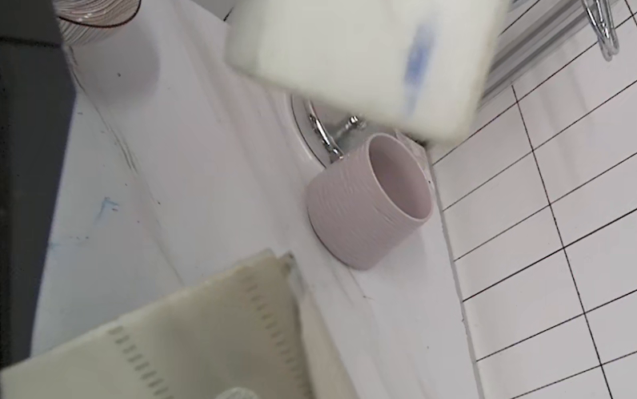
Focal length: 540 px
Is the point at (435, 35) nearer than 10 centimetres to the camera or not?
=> Yes
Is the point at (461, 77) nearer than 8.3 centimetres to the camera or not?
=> Yes
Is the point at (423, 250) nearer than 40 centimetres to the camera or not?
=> No
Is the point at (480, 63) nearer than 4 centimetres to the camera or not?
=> No
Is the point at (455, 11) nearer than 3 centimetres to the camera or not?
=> No
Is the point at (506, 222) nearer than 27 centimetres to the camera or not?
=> No
